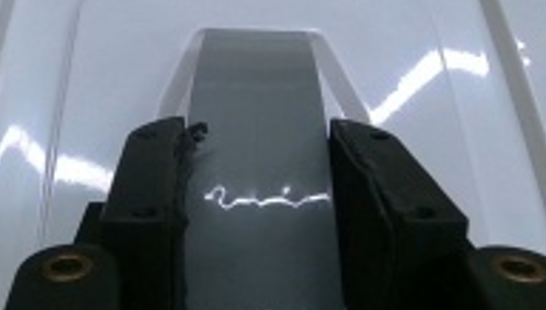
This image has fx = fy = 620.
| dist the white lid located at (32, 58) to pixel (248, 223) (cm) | 10.1 |
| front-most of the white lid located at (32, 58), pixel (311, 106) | pixel (311, 106) |
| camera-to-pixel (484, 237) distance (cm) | 15.6 |
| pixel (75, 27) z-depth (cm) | 17.1 |
